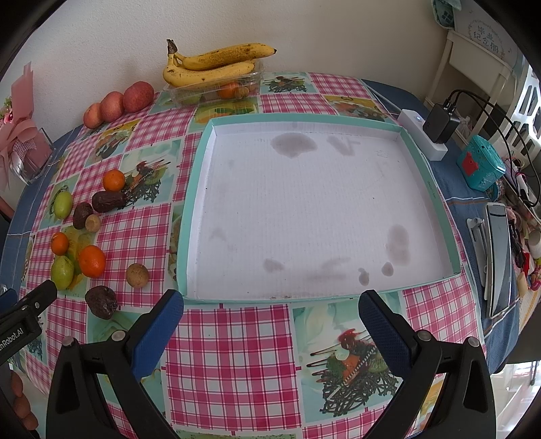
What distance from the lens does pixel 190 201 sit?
195 mm

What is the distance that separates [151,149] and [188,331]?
0.885ft

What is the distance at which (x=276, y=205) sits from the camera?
217 mm

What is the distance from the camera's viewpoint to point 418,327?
15.8cm

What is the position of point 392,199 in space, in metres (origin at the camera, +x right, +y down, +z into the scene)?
(0.151, -0.040, 0.219)

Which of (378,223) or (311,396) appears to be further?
(378,223)

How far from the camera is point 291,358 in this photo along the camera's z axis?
155 millimetres

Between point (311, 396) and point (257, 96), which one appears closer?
point (311, 396)

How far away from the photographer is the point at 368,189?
0.739ft

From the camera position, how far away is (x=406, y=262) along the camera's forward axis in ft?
0.619

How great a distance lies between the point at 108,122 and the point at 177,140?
0.297 metres

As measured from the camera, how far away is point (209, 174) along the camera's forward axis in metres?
0.237

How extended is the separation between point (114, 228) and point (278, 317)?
0.228m

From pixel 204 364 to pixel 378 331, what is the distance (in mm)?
151

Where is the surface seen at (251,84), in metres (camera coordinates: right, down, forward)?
(-0.031, -0.253, 0.290)

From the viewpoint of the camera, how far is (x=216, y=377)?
0.147m

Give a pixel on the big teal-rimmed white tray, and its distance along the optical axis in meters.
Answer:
(194, 188), 0.204 meters

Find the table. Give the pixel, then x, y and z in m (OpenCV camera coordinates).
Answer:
(230, 354), at (-0.035, 0.108, 0.158)
